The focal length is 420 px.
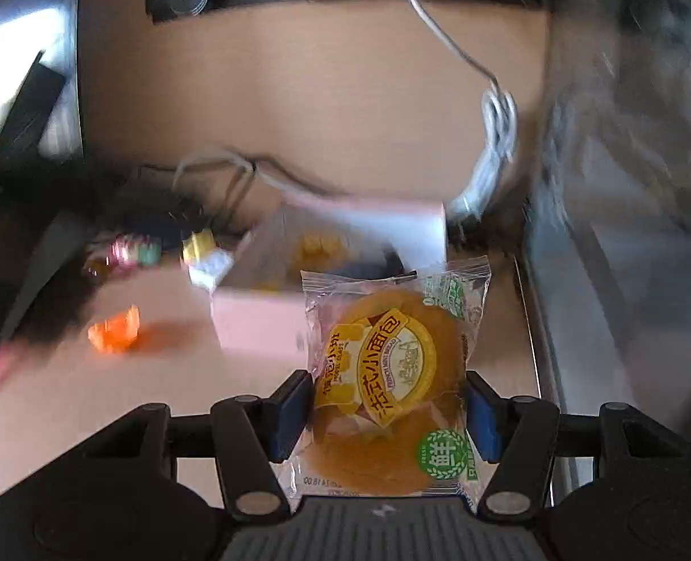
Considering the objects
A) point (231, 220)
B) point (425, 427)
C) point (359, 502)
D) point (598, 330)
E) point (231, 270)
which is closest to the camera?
point (359, 502)

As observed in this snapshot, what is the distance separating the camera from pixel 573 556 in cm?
4.1

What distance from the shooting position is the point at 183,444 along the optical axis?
3.39 inches

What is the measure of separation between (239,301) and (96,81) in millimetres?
488

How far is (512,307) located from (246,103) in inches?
16.31

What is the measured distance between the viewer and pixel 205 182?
1.946 ft

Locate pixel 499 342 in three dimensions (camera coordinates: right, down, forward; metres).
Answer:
(0.136, 0.055, 0.357)

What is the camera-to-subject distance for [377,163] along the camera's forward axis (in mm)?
526

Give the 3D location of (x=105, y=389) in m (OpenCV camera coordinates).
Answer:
(-0.214, 0.095, 0.324)

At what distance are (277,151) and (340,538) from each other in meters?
0.546

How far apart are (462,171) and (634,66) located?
1.014 ft

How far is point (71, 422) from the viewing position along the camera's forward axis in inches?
11.49

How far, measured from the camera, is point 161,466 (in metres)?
0.066

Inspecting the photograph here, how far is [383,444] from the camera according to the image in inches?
4.39

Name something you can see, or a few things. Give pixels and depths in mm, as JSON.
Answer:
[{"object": "wrapped bun", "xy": [395, 385], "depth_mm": 117}, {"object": "pink box", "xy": [259, 320], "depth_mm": 359}]

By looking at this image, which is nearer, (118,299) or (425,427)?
(425,427)

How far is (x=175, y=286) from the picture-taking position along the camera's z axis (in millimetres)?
446

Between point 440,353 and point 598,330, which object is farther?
point 598,330
